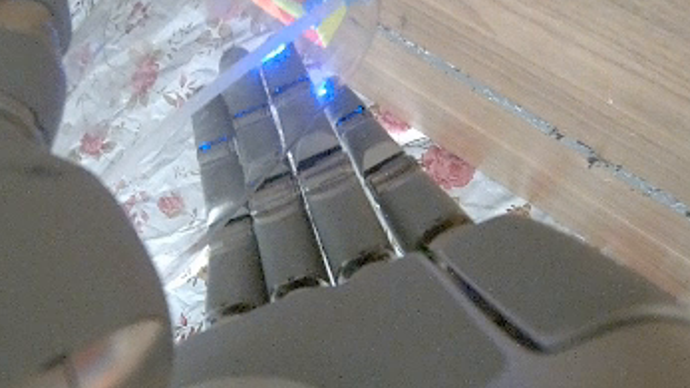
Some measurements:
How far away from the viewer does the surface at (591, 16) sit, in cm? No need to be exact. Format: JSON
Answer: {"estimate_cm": 17}
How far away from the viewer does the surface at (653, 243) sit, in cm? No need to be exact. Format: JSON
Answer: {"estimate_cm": 39}
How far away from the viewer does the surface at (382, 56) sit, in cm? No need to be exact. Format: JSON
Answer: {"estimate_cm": 37}
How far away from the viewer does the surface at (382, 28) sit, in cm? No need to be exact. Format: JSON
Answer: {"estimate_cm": 31}
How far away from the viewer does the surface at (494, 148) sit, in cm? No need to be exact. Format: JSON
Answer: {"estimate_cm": 42}
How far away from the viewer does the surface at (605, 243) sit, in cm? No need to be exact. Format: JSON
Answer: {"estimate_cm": 50}
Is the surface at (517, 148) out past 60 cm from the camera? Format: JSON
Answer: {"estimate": false}
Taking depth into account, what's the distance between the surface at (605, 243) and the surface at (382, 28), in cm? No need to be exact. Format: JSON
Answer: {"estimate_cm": 34}
